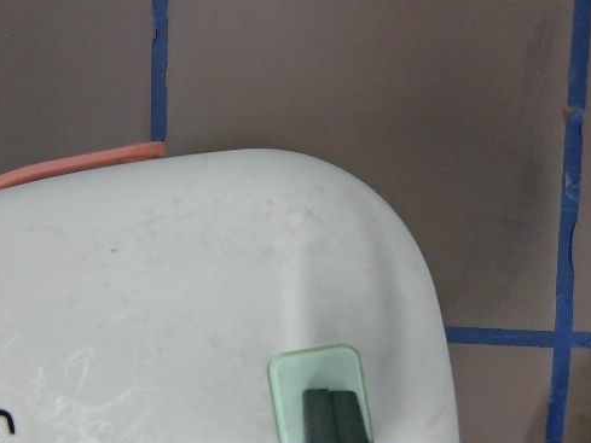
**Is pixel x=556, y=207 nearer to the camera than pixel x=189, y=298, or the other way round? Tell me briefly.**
Pixel x=189, y=298, I think.

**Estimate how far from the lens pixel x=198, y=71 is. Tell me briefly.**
Roughly 33.8 cm.

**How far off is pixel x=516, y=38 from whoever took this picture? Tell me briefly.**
I'd say 32.0 cm.

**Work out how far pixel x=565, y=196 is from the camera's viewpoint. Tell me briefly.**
Around 32.5 cm.

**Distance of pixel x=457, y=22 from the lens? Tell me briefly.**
Roughly 32.2 cm from the viewpoint.

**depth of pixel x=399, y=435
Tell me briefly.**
16.2 cm or so.

